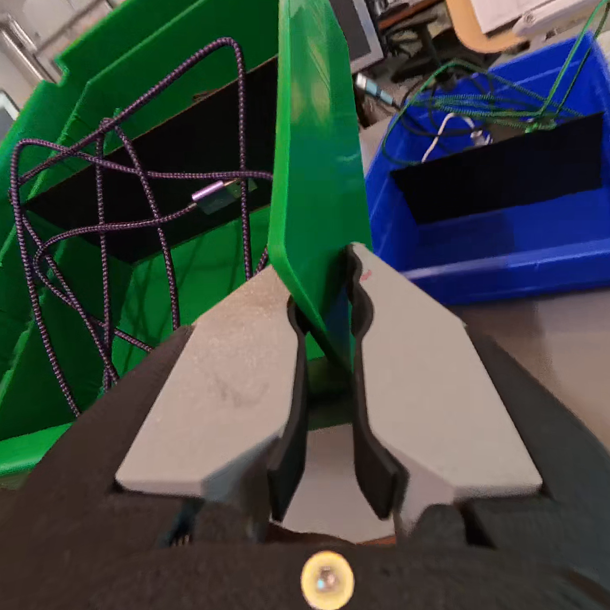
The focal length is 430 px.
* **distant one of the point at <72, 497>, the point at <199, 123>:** point at <199, 123>
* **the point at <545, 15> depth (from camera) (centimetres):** 46
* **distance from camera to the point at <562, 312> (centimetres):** 32
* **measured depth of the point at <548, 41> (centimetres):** 71
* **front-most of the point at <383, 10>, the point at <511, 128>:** point at <511, 128>
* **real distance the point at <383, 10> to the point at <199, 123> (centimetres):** 255
